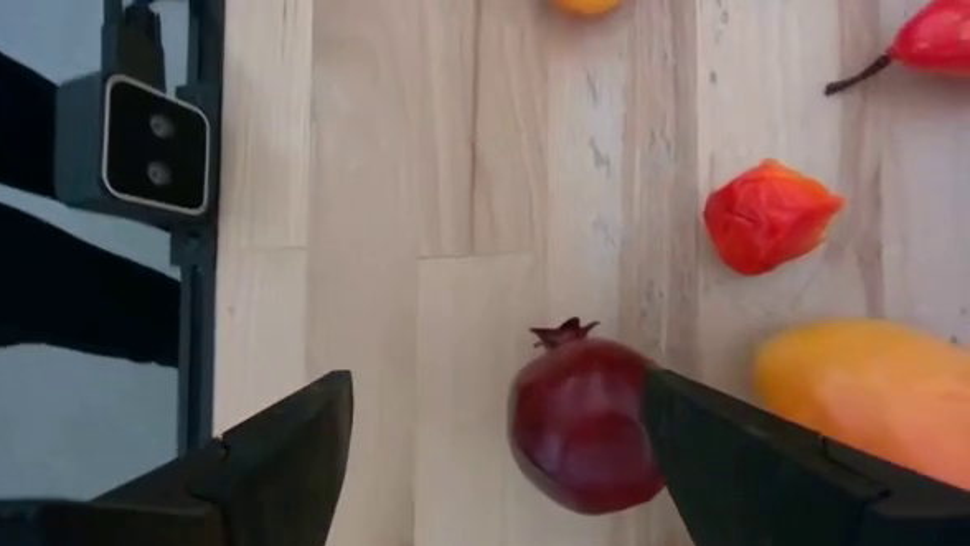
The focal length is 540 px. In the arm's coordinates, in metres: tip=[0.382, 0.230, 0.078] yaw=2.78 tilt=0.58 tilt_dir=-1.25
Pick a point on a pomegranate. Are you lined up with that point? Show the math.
Pomegranate: pixel (584, 419)
Going straight down, the gripper lands at: (536, 382)
Gap right in the picture ≈ 0.013 m
Gap up in the picture ≈ -0.009 m
Picture right, in the arm's axes = (cos(yaw), sin(yaw)) = (cos(2.78), sin(2.78)) = (-0.935, 0.354)
Picture up, in the arm's axes = (-sin(yaw), cos(yaw)) = (-0.354, -0.935)
Move = gap right × picture right + gap up × picture up = 0.013 × (-0.935, 0.354) + (-0.009) × (-0.354, -0.935) = (-0.009, 0.013) m
New position = tip + move = (0.382, 0.230) + (-0.009, 0.013) = (0.373, 0.243) m
Length of the move = √((-0.009)² + 0.013²) = 0.016 m
Lined up (within 0.02 m)? 0.016 < 0.02, so yes
